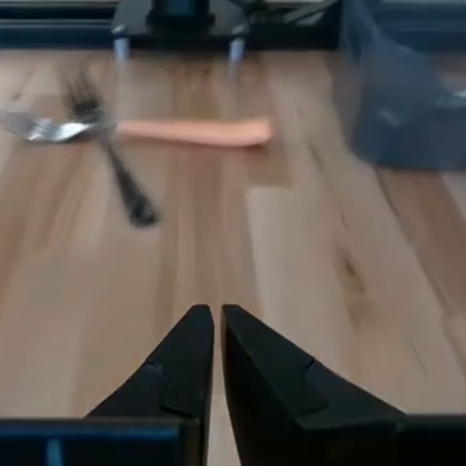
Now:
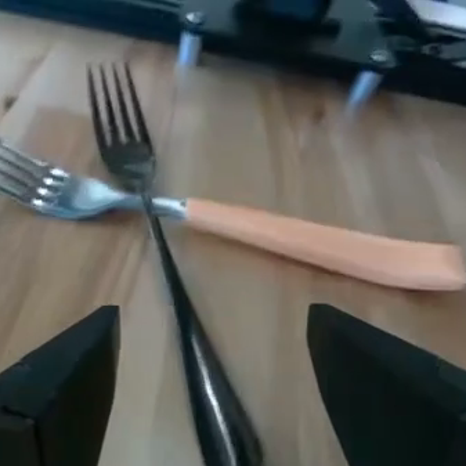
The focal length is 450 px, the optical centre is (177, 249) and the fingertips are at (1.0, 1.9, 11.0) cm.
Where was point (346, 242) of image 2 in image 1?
[208, 128]
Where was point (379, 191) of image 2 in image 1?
[240, 106]
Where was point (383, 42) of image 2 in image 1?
[245, 20]
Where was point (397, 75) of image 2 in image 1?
[257, 39]
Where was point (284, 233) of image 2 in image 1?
[173, 130]
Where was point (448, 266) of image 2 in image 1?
[260, 129]
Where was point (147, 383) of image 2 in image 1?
[102, 200]
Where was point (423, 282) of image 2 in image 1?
[249, 141]
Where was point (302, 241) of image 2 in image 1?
[183, 132]
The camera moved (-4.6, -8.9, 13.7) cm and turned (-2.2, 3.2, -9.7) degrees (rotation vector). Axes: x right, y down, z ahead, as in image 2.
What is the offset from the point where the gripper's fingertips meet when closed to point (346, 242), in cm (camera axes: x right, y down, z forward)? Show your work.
In image 1: (208, 128)
Lens distortion: small
Without the rotation = (208, 128) rotated by (2.2, -3.2, 9.7) degrees = (205, 115)
Disparity in x = 205 - 346 = -141 px
Pixels from centre = 205 - 177 = 28 px
Depth = (focal length * move right - pixels from centre * move ahead) / disparity = (450 * (-4.6) - 28 * 13.7) / (-141) = (-2070 - 383.6) / (-141) = -2453.6 / (-141) = 17.4 cm
Right of the camera = (x - centre x) * depth / focal length = (346 - 177) * 17.4 / 450 = 6.5 cm
Down from the camera = (y - centre y) * depth / focal length = (242 - 249) * 17.4 / 450 = -0.3 cm
Offset = (right, down, depth) - fingertips = (6.5, -0.3, 17.4) - (1.0, 1.9, 11.0) = (5.5, -2.2, 6.4) cm
Between the fingers? no
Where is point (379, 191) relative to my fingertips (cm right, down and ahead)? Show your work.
In image 1: (240, 106)
Lens distortion: small
Without the rotation = (240, 106) rotated by (2.2, -3.2, 9.7) degrees = (240, 99)
Disparity in x = 240 - 379 = -139 px
Pixels from centre = 240 - 177 = 63 px
Depth = (focal length * move right - pixels from centre * move ahead) / disparity = (450 * (-4.6) - 63 * 13.7) / (-139) = (-2070 - 863.1) / (-139) = -2933.1 / (-139) = 21.1 cm
Right of the camera = (x - centre x) * depth / focal length = (379 - 177) * 21.1 / 450 = 9.5 cm
Down from the camera = (y - centre y) * depth / focal length = (191 - 249) * 21.1 / 450 = -2.7 cm
Offset = (right, down, depth) - fingertips = (9.5, -2.7, 21.1) - (1.0, 1.9, 11.0) = (8.5, -4.6, 10.1) cm
Between the fingers? no
